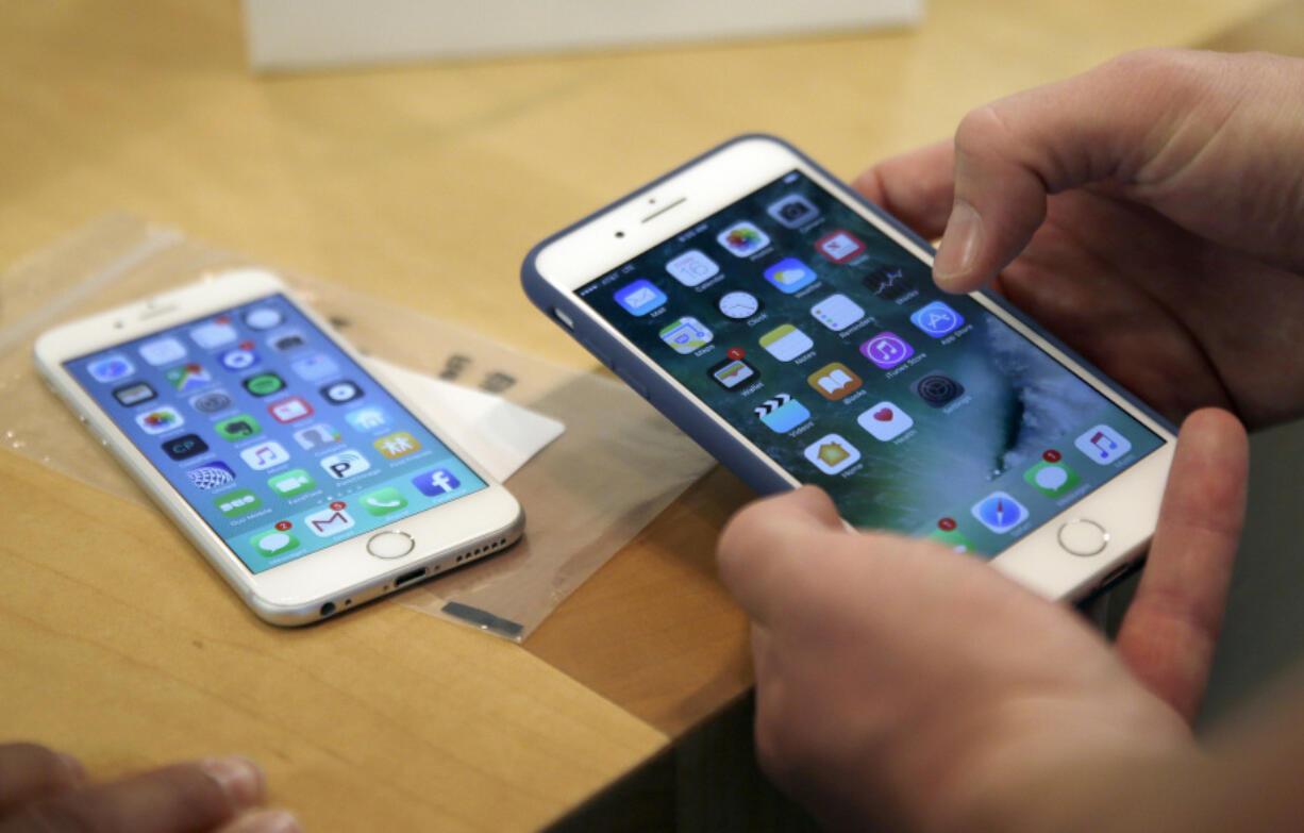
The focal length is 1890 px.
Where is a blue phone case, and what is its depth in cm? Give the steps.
Location: (687, 404)
Edge pixels: (531, 300), (1172, 430)
Size in the image = √((1172 − 531)² + (430 − 300)²) = 654 px
Actual size ≈ 13.8 cm
Depth = focal length × actual size ÷ size in the image = 1890 × 13.8 ÷ 654 = 39.9 cm
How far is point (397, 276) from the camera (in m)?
0.48
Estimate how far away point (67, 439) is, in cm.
41.8
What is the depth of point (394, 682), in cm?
36.8
